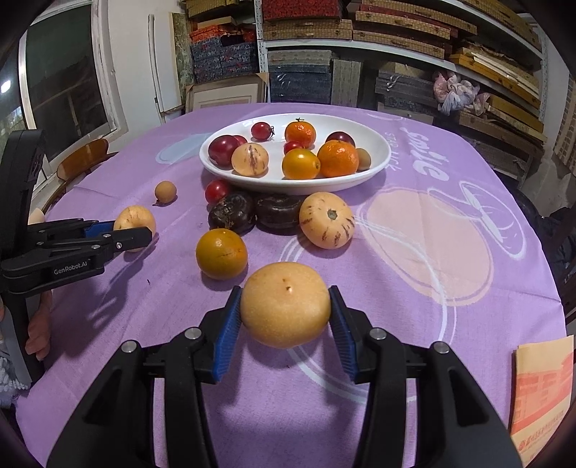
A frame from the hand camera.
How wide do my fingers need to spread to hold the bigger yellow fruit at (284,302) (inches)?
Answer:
1.7in
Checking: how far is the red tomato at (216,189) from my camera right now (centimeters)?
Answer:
21.4cm
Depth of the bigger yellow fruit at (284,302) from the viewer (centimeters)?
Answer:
9.5cm
